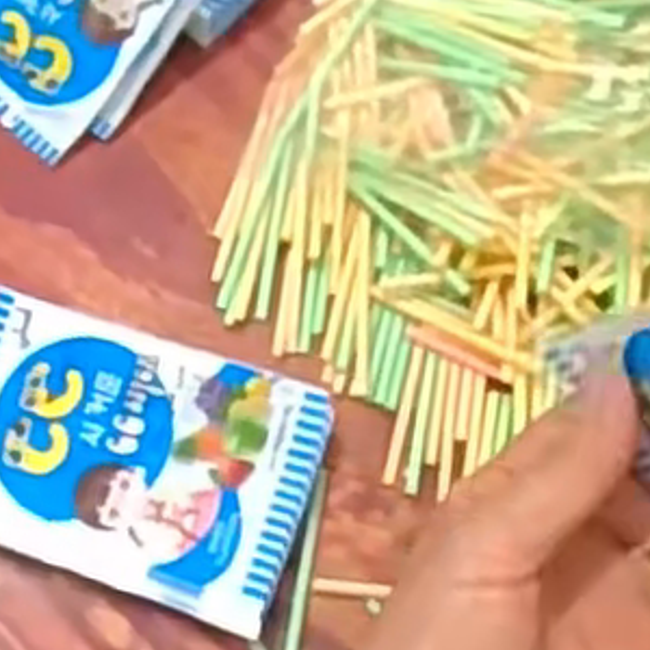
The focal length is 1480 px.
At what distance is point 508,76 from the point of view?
1.550ft

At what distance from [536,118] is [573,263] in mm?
47

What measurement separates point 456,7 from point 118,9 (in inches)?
4.38

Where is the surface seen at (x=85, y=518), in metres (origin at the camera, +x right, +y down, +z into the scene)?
(-0.070, 0.057, 0.433)

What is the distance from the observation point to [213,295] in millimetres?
480

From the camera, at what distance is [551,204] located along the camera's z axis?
0.463 m

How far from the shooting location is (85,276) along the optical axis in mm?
482

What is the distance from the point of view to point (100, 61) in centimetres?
49.0

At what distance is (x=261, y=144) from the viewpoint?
495mm

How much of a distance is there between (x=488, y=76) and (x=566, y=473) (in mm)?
163

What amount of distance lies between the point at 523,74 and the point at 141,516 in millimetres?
183

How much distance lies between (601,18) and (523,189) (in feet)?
0.206

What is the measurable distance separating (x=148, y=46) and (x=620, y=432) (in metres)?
0.220

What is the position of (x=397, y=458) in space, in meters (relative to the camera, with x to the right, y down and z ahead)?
(0.022, 0.041, 0.465)

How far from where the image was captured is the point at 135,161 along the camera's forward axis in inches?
19.50

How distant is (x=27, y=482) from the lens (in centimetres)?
43.4

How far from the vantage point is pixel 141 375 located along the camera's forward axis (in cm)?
44.4

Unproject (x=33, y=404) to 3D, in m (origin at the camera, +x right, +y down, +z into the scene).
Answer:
(-0.087, 0.024, 0.440)
